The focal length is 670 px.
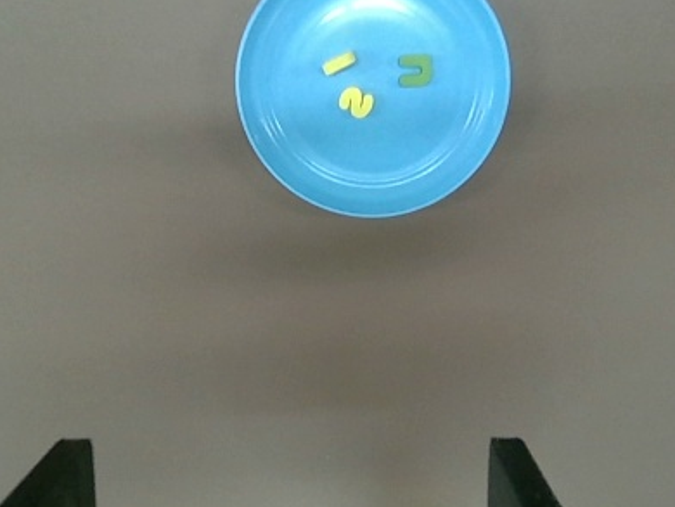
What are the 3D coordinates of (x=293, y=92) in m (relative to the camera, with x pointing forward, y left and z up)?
(0.493, 0.033, 0.121)

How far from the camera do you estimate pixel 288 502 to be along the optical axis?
25.29 inches

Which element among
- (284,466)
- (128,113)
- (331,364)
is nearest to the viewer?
(128,113)

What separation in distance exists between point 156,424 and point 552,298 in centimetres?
36.5

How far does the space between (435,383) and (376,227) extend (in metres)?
0.152

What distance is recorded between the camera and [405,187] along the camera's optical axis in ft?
1.679

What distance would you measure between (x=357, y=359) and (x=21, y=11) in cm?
38.3

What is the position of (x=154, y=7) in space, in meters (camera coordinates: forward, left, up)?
(0.480, 0.135, 0.181)

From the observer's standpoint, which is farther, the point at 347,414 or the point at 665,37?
the point at 347,414

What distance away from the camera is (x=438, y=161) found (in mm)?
506

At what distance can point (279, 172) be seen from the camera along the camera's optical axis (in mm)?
502

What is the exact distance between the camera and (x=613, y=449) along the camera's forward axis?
61.1cm

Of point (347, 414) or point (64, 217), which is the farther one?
point (347, 414)

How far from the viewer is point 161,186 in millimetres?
532

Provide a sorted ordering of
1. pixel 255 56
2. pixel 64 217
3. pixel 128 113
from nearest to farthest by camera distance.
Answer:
pixel 255 56 → pixel 128 113 → pixel 64 217

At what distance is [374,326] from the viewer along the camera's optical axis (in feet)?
1.876

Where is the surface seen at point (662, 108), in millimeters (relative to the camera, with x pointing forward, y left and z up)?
(498, -245, 110)

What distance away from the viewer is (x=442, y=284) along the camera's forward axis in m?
0.557

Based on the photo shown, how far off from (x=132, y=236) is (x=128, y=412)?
0.170 meters

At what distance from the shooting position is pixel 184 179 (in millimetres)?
529

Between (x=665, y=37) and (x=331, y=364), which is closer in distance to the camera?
(x=665, y=37)

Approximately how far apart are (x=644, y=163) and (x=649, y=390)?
0.670 ft

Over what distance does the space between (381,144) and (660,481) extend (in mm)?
406
